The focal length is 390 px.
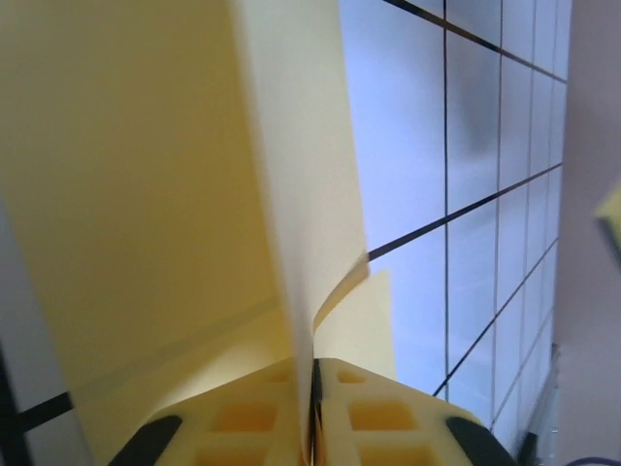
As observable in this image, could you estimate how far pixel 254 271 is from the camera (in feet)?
0.357

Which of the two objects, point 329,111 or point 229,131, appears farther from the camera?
point 329,111

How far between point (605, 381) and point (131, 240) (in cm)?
75.0

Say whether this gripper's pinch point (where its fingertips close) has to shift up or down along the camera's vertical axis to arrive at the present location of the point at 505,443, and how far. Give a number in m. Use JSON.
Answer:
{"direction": "down", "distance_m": 0.172}

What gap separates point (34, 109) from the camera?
66 mm

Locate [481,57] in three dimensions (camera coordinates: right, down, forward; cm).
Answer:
(10.8, -11.0, 23.7)

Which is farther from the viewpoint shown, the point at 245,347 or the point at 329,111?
the point at 329,111

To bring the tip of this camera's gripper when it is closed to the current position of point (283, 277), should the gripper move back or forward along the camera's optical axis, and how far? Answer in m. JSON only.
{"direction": "forward", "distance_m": 0.024}

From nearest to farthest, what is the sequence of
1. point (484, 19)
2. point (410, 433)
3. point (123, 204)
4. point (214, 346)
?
point (410, 433) < point (123, 204) < point (214, 346) < point (484, 19)

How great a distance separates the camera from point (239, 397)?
0.071 meters

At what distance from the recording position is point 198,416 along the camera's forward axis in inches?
2.53

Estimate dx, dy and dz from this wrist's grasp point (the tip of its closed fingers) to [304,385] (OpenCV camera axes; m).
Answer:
(-0.002, -0.004, -0.018)

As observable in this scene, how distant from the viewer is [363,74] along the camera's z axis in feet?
0.463

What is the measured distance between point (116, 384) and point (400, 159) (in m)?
0.135

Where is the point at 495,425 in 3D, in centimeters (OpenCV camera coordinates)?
(16.6, 17.0, 33.9)

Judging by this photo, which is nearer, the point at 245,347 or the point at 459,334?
the point at 245,347

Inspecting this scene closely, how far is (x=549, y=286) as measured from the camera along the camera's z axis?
1.639ft

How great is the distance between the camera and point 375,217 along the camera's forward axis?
15.6 centimetres

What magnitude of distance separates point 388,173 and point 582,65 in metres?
0.517

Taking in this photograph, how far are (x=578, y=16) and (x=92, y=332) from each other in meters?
0.652

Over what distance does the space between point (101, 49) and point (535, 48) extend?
0.383 m

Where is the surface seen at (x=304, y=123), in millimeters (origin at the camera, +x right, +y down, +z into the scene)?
(-1, -35, 120)

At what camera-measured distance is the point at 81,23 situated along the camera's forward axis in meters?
0.071

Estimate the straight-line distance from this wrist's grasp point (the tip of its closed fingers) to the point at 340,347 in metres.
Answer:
0.052

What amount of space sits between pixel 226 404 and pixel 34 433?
3.7 cm

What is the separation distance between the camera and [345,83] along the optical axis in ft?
0.440

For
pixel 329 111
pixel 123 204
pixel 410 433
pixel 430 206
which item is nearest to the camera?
pixel 410 433
